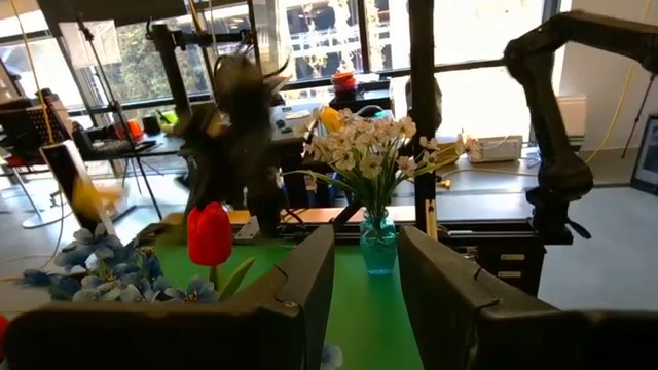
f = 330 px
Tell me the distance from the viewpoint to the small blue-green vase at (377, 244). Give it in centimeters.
About 62.9 cm.
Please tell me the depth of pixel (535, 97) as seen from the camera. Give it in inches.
About 23.8 in.
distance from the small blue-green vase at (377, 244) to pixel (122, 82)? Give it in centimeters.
About 388.0 cm.
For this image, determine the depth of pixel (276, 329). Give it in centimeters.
About 4.9 cm.
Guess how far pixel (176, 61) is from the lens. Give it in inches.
About 44.4 in.
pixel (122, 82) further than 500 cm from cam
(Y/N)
N.
